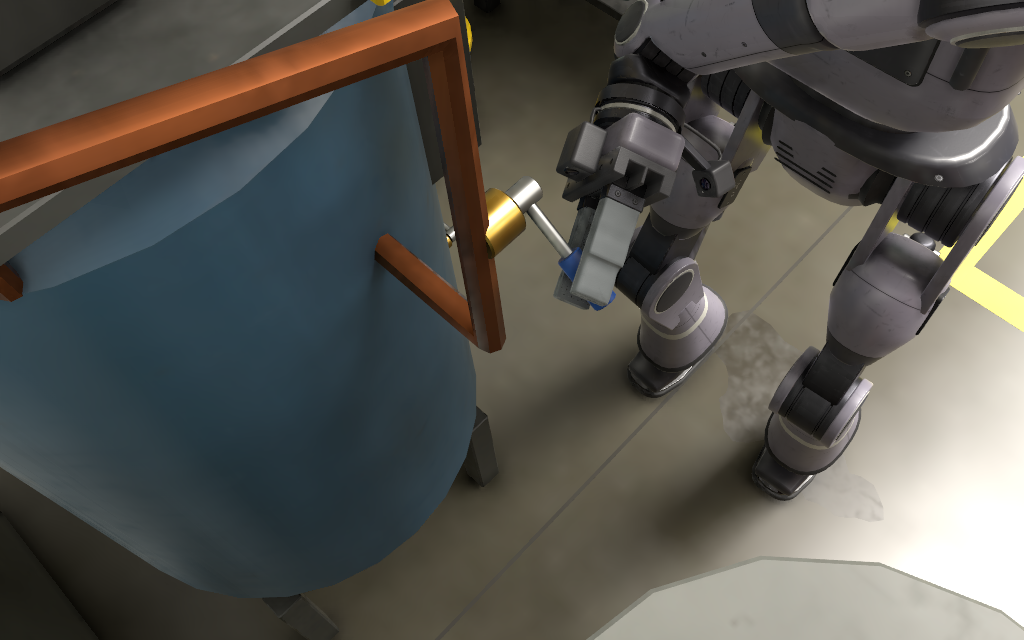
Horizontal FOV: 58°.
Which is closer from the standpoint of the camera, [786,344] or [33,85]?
[33,85]

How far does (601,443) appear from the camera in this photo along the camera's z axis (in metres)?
1.750

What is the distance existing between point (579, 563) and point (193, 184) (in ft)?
3.915

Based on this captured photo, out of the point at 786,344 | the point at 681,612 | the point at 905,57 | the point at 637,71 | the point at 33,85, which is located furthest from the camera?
the point at 786,344

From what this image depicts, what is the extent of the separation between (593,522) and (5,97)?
134.3 cm

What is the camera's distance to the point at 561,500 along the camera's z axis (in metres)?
1.700

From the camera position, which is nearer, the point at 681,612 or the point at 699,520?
the point at 681,612

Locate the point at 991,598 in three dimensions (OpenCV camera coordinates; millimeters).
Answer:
(812, 471, 1573)

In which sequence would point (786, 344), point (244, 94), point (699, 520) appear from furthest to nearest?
point (786, 344) → point (699, 520) → point (244, 94)

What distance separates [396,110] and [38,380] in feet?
1.171

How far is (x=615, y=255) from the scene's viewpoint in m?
0.674

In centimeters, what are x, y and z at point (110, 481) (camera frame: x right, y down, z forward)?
(-38.2, 15.4, 88.3)

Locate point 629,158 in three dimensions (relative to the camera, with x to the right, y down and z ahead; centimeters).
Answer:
(8.3, -11.5, 66.0)

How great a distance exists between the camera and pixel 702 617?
1.414ft

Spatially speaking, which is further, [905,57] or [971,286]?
[971,286]

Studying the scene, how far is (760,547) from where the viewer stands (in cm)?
163.7

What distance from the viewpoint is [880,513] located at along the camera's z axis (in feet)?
5.426

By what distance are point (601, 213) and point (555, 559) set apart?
109.7 centimetres

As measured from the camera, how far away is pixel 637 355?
5.853 ft

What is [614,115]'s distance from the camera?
0.690 metres

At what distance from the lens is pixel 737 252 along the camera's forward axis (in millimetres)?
1938

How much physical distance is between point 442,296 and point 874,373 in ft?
4.082

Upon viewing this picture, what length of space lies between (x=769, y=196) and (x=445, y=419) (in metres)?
1.085
